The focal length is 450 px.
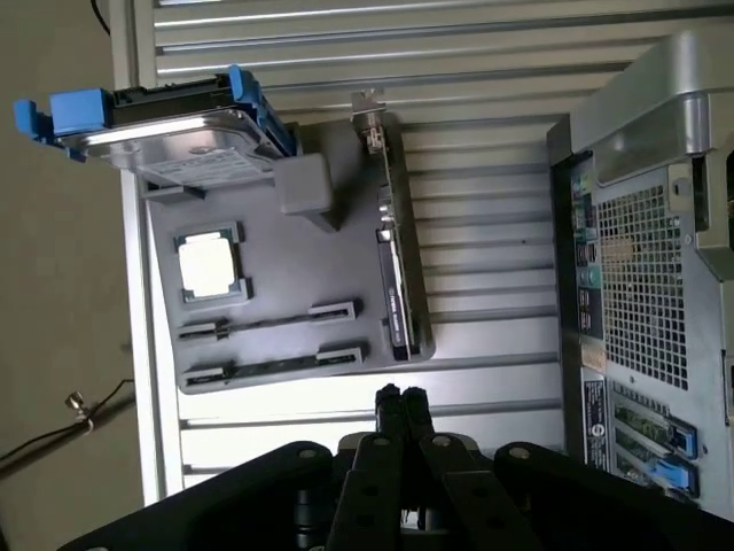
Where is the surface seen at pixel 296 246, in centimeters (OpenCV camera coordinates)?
(-5.6, -2.8, 36.7)

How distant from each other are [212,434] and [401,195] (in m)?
0.255

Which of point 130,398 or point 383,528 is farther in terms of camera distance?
point 130,398

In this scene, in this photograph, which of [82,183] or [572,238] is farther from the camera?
[82,183]

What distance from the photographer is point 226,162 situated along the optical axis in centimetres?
29.3

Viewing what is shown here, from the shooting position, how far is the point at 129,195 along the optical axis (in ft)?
1.243

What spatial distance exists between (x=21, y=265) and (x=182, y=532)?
4.973 feet

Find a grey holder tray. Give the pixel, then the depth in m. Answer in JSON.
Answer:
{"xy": [298, 258], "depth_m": 0.367}

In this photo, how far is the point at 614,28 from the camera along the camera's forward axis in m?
0.361

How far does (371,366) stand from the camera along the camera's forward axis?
36.6 cm

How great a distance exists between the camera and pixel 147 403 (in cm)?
38.0

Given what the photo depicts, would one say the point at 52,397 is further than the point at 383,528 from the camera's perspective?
Yes

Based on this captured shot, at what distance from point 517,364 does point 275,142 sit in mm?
255

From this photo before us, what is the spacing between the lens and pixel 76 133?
0.226 meters

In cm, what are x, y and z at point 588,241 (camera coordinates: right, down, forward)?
(16.3, -2.9, 32.9)

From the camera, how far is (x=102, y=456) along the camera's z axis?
1256mm

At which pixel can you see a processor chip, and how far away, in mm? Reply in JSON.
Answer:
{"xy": [211, 268], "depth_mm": 356}

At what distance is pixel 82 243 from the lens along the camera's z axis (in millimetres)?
1248

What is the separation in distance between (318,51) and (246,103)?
18.2cm
